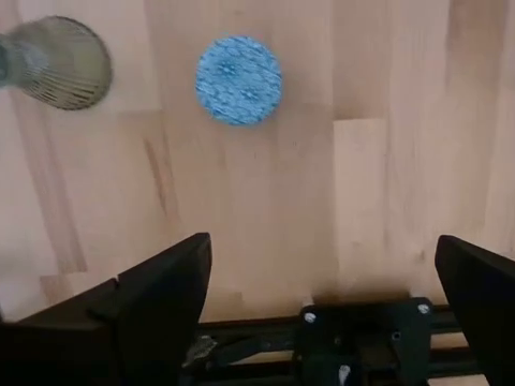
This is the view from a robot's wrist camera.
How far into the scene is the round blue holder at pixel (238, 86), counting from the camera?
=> 24.4 centimetres
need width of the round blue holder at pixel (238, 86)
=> 5.9 centimetres
